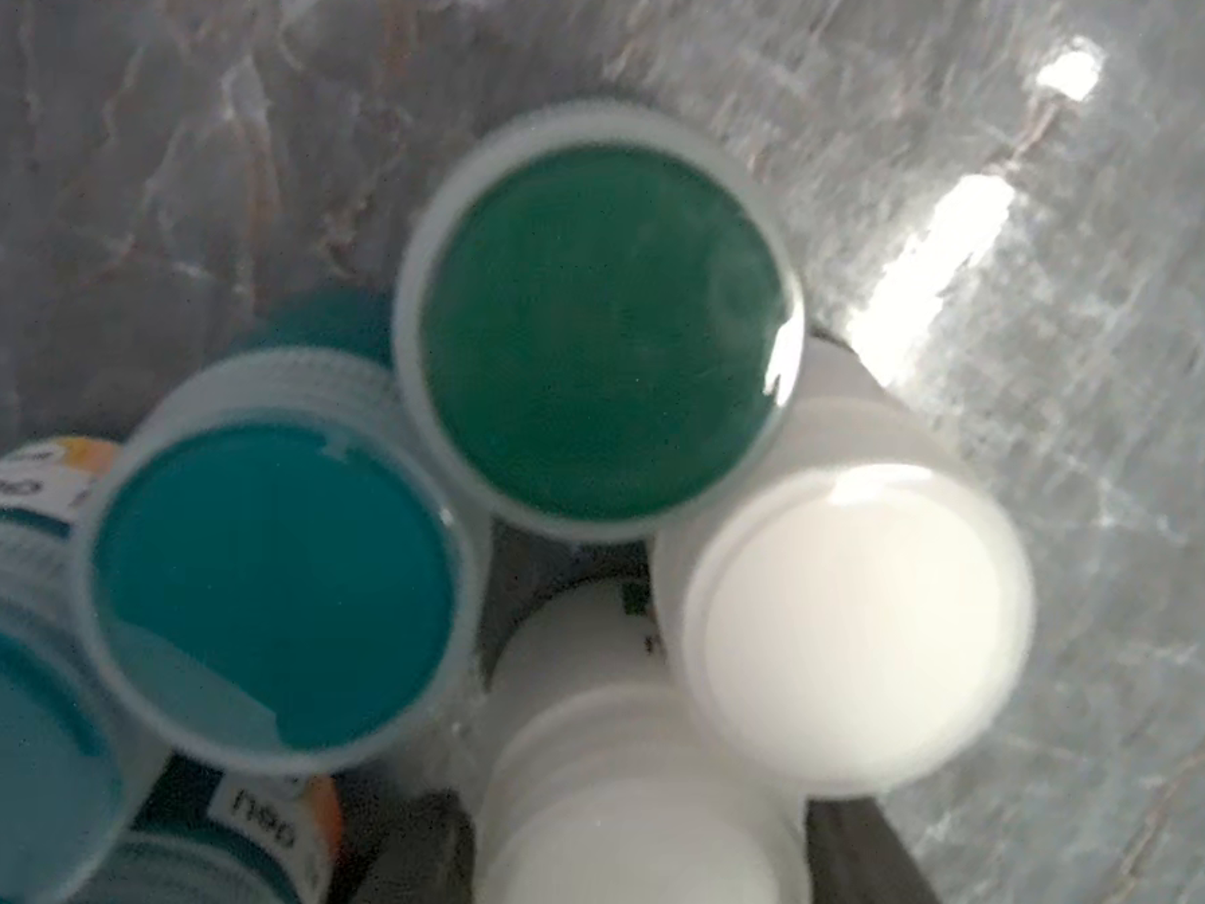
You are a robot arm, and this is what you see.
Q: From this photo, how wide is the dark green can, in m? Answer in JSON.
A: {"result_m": 0.033}
